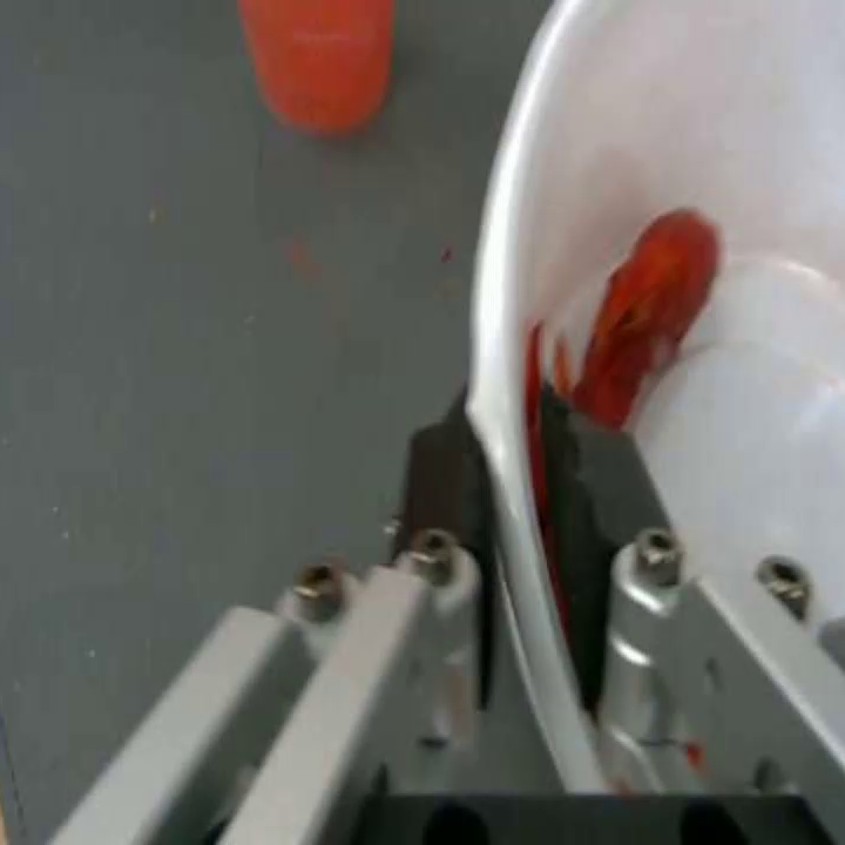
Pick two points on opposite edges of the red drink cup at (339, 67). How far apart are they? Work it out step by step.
True size ~ 5.1 cm
Opposite edges: (255, 67), (390, 67)
Size in pixels = 390 - 255 = 135 px
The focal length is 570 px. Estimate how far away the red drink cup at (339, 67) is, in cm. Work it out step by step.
Depth = focal length * true size / size in pixels = 570 * 5.1 / 135 = 21.5 cm
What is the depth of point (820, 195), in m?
0.179
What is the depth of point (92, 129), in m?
0.213
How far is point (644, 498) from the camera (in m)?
0.093
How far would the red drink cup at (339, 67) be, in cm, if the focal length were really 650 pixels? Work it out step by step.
Depth = focal length * true size / size in pixels = 650 * 5.1 / 135 = 24.6 cm
